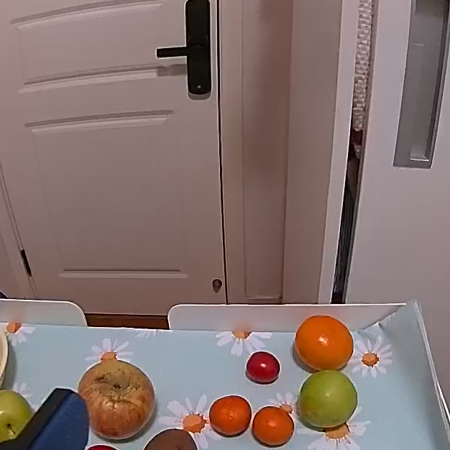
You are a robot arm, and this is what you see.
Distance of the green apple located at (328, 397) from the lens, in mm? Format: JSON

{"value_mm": 370}

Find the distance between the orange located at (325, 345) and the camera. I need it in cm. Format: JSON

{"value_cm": 42.9}

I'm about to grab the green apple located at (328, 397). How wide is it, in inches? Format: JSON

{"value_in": 2.0}

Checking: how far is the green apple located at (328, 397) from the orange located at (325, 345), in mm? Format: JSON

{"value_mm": 69}

